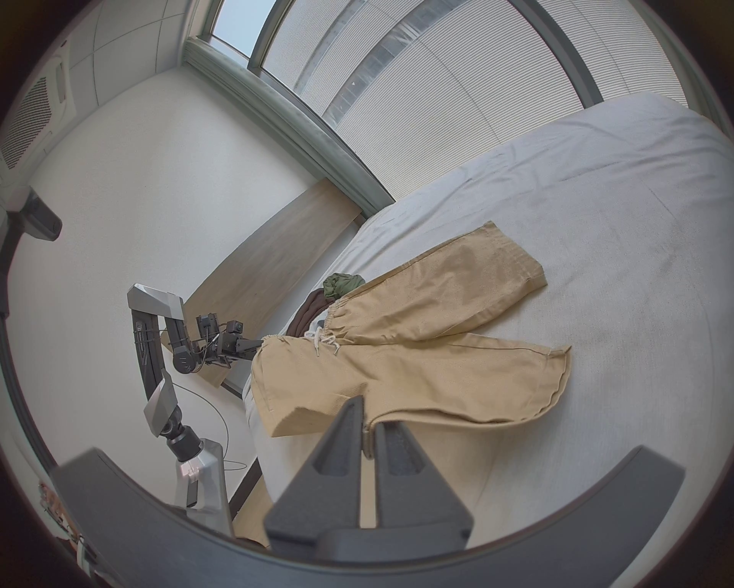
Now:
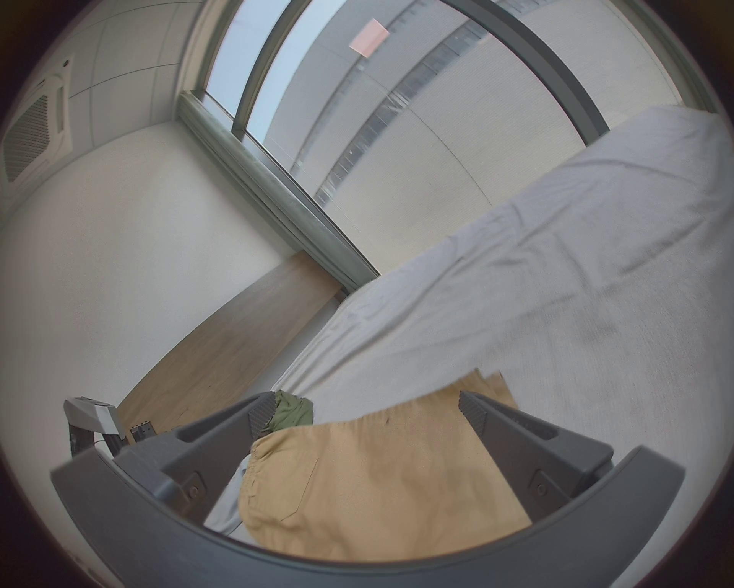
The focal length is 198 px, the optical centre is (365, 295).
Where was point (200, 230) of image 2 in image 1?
[229, 162]
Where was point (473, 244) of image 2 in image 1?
[479, 170]
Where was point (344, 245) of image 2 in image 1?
[366, 172]
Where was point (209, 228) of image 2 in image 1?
[237, 160]
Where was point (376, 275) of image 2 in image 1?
[392, 200]
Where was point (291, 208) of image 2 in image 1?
[316, 139]
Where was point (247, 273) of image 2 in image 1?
[277, 198]
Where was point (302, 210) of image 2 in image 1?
[327, 140]
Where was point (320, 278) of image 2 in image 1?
[343, 202]
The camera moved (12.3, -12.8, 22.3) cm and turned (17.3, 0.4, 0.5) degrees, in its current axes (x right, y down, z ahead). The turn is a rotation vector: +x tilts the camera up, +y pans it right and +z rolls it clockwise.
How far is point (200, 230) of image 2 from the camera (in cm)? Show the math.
In image 1: (229, 162)
Lens distortion: too large to triangulate
Depth ≈ 99.9 cm
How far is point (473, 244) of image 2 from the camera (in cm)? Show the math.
In image 1: (479, 170)
Lens distortion: too large to triangulate
Depth ≈ 51.7 cm
